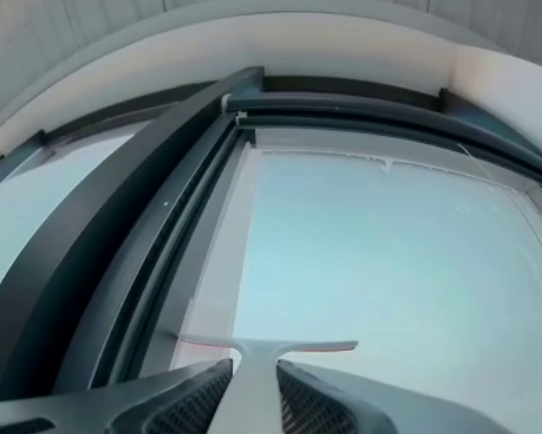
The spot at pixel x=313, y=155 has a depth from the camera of 0.435 metres.
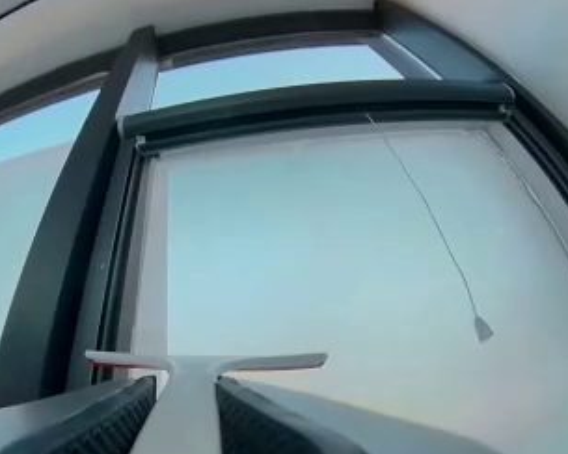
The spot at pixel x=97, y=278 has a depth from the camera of 0.286 metres.
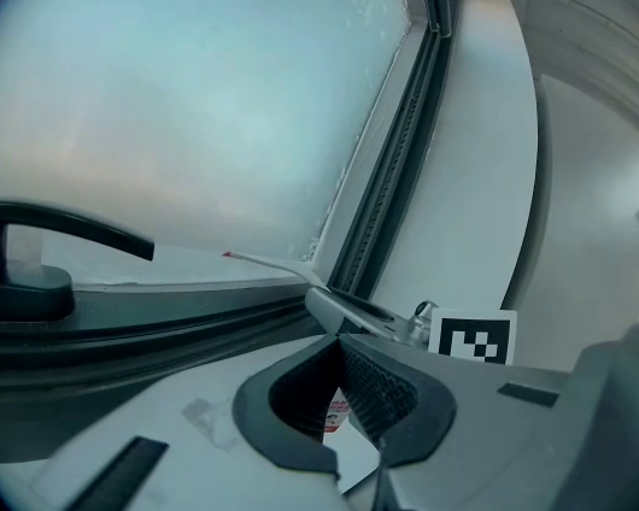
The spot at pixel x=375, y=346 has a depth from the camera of 0.089 metres.
